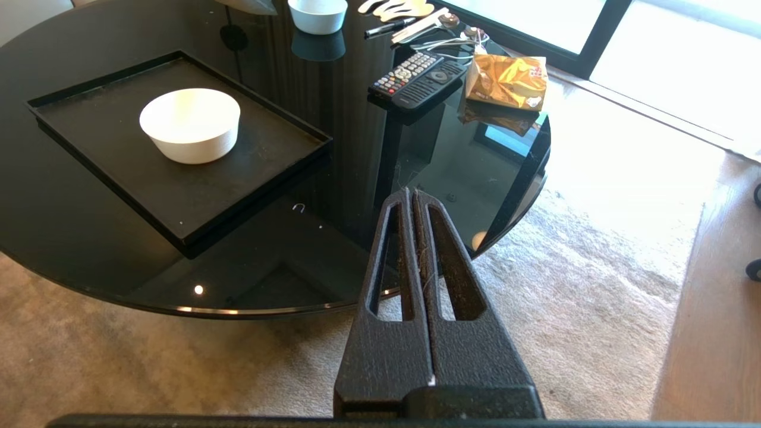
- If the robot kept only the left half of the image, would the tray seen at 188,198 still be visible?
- yes
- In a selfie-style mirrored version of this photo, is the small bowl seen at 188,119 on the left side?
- no
